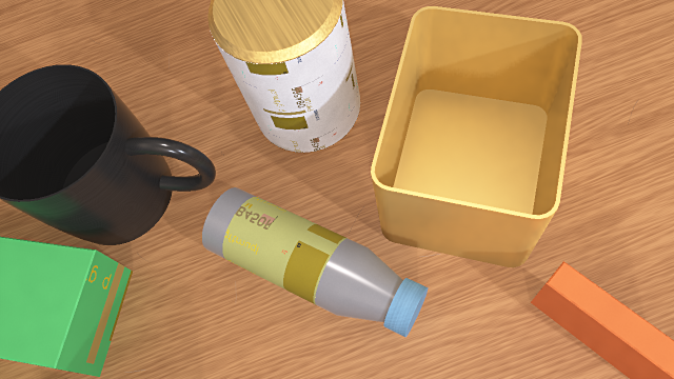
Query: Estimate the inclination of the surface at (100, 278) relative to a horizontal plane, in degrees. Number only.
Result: 90
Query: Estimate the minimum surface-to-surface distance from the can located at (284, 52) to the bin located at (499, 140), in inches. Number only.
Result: 1.3
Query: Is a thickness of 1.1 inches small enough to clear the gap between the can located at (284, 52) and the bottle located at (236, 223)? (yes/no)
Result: Yes.
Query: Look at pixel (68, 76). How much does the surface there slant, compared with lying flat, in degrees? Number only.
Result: 90
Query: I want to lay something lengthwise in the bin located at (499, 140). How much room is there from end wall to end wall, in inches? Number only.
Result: 4.4
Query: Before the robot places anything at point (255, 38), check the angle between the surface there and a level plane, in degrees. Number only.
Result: 0
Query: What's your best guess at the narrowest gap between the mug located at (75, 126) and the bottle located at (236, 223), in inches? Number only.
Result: 0.5
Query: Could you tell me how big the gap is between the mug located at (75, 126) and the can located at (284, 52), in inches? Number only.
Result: 1.7
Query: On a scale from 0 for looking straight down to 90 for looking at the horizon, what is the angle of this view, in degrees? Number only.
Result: 25
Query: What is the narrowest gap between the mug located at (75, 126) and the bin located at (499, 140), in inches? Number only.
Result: 3.9
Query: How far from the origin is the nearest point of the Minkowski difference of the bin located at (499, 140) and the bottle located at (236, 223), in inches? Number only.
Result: 0.6
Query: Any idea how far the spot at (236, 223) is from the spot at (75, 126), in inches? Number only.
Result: 5.6
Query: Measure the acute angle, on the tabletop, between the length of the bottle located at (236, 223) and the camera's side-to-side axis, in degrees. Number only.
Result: 28
